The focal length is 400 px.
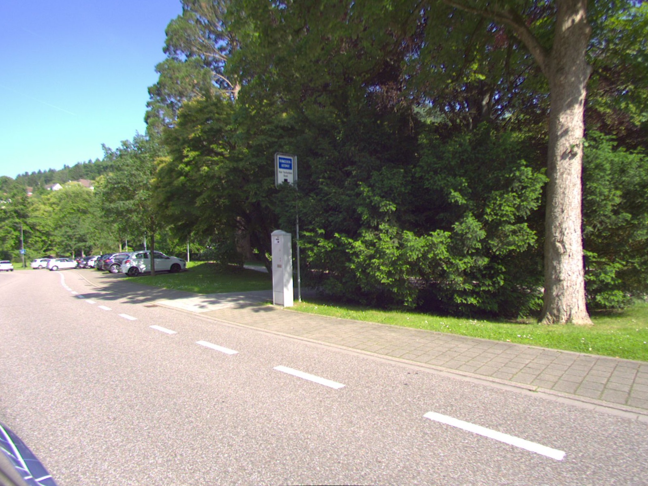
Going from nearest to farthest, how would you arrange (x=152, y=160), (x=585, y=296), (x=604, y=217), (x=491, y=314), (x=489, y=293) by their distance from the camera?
(x=585, y=296) → (x=604, y=217) → (x=489, y=293) → (x=491, y=314) → (x=152, y=160)

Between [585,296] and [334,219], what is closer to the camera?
[585,296]

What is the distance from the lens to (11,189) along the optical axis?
68379mm

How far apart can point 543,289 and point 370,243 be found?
375cm

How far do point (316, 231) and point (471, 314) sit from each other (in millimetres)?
3901

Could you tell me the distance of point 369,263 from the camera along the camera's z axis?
8.08 metres

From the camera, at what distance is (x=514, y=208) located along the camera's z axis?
23.3ft

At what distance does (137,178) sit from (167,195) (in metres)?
5.94

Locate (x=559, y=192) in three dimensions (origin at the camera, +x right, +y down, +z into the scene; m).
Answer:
(4.12, -0.86, 6.98)

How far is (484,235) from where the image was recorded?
7.19 m

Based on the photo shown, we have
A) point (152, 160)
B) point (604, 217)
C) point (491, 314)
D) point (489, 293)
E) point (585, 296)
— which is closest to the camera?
point (585, 296)

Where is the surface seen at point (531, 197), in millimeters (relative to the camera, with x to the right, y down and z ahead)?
(4343, -921, 8357)

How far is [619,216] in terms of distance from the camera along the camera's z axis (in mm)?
7251

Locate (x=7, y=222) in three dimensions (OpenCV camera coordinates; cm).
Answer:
(-5332, -328, 6905)

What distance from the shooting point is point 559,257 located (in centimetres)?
697

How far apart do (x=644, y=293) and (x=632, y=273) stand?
441 millimetres

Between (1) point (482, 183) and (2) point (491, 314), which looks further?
(2) point (491, 314)

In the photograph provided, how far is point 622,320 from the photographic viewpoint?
7746 millimetres

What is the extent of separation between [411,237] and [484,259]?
149cm

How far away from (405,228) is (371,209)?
0.90 m

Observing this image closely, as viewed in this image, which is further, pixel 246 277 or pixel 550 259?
pixel 246 277

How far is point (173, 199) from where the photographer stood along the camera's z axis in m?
17.0

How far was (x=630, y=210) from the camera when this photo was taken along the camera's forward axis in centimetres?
742
